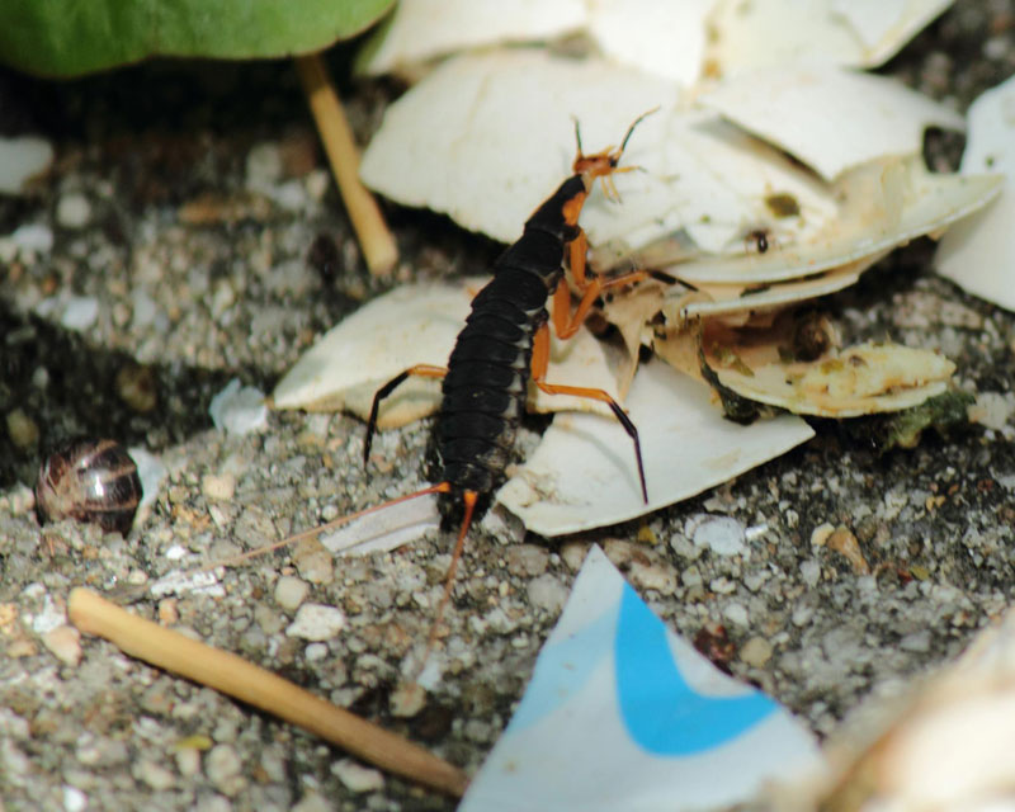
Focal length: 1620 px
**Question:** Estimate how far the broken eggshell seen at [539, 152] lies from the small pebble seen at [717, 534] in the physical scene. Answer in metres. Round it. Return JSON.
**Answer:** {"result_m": 0.02}

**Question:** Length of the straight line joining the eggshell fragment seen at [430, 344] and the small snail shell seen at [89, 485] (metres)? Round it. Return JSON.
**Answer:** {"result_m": 0.02}

